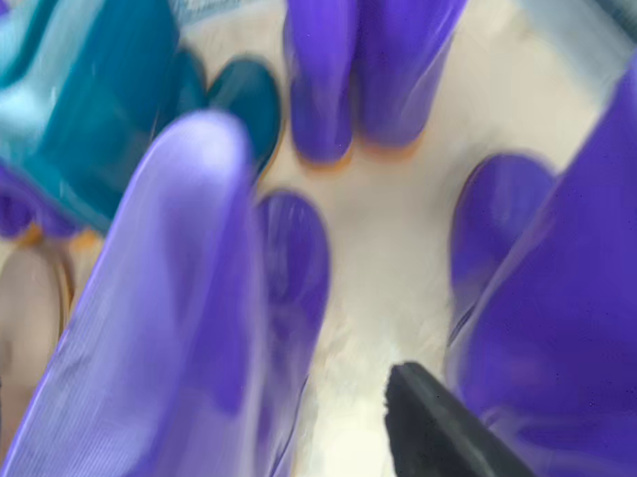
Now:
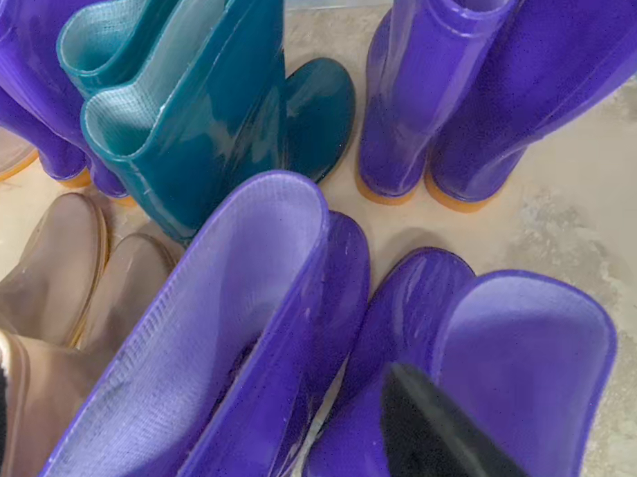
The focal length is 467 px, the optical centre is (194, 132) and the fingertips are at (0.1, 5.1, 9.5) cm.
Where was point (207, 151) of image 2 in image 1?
[119, 139]
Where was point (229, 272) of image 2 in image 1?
[168, 232]
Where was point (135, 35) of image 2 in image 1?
[23, 41]
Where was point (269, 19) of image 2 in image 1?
[155, 3]
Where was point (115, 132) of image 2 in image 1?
[14, 134]
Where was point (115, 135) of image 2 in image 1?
[14, 138]
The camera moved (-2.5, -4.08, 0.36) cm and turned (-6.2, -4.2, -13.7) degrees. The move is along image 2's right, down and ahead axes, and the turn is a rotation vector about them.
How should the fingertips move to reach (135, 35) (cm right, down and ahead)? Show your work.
In image 1: (23, 41)
Lens distortion: small
With the camera's turn undone = (23, 41) rotated by (6.2, 4.2, 13.7) degrees = (88, -44)
Parallax in y = -44 − 35 = -79 px
Pixels from centre = -44 − 132 = -176 px
Depth = (focal length × move down − pixels from centre × move ahead) / parallax = (467 × (-4.08) − (-176) × 0.36) / (-79) = (-1905.36 − (-63.36)) / (-79) = -1842 / (-79) = 23.3 cm
Right of the camera ≈ -2.9 cm
Down from the camera ≈ -4.5 cm
Offset = (right, down, depth) − fingertips = (-2.9, -4.5, 23.3) − (0.1, 5.1, 9.5) = (-3.0, -9.6, 13.8) cm
Between the fingers? no
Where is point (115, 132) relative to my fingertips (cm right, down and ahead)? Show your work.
In image 1: (14, 134)
Lens distortion: small
With the camera's turn undone = (14, 134) rotated by (6.2, 4.2, 13.7) degrees = (61, 46)
Parallax in y = 46 − 132 = -86 px
Pixels from centre = 46 − 132 = -86 px
Depth = (focal length × move down − pixels from centre × move ahead) / parallax = (467 × (-4.08) − (-86) × 0.36) / (-86) = (-1905.36 − (-30.96)) / (-86) = -1874.4 / (-86) = 21.8 cm
Right of the camera = (x − centre x) × depth / focal length = (115 − 194) × 21.8 / 467 = -3.7 cm
Down from the camera = (y − centre y) × depth / focal length = (132 − 132) × 21.8 / 467 = 0.0 cm
Offset = (right, down, depth) − fingertips = (-3.7, 0.0, 21.8) − (0.1, 5.1, 9.5) = (-3.8, -5.1, 12.3) cm
Between the fingers? no
